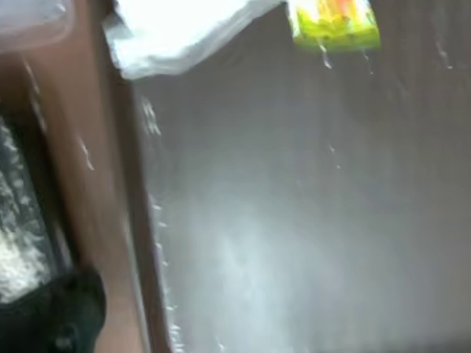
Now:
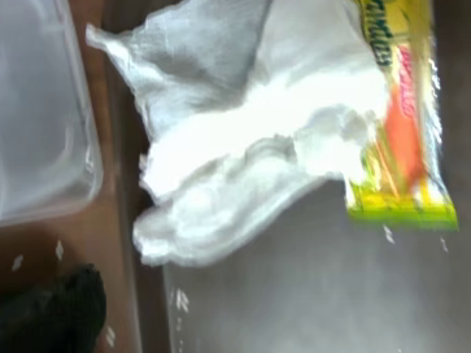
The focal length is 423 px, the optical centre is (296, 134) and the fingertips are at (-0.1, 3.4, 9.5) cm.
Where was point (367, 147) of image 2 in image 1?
out of view
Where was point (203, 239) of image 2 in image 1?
[176, 53]
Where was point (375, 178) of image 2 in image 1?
[315, 5]
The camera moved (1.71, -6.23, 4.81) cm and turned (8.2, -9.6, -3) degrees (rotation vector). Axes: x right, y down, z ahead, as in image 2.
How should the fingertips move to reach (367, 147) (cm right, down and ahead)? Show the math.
Same point in image 1: out of view, so can't triangulate
Depth ≈ 19.7 cm
Right of the camera = (x - centre x) * depth / focal length = (367 - 296) * 19.7 / 423 = 3.3 cm
Down from the camera = (y - centre y) * depth / focal length = (147 - 134) * 19.7 / 423 = 0.6 cm
Offset = (right, down, depth) - fingertips = (3.3, 0.6, 19.7) - (-0.1, 3.4, 9.5) = (3.4, -2.8, 10.2) cm
Between the fingers? no
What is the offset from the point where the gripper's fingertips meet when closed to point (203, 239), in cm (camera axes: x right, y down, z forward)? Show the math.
Same point in image 1: (176, 53)
Lens distortion: small
Corrected for the turn = (176, 53) rotated by (-8.2, 9.6, 3) degrees = (254, 112)
Disparity in y = 112 - 239 = -127 px
Pixels from centre = 112 - 134 = -22 px
Depth = (focal length * move down - pixels from centre * move ahead) / disparity = (423 * (-6.23) - (-22) * 4.81) / (-127) = (-2635.29 - (-105.82)) / (-127) = -2529.47 / (-127) = 19.9 cm
Right of the camera = (x - centre x) * depth / focal length = (203 - 296) * 19.9 / 423 = -4.4 cm
Down from the camera = (y - centre y) * depth / focal length = (239 - 134) * 19.9 / 423 = 4.9 cm
Offset = (right, down, depth) - fingertips = (-4.4, 4.9, 19.9) - (-0.1, 3.4, 9.5) = (-4.3, 1.5, 10.4) cm
Between the fingers? no
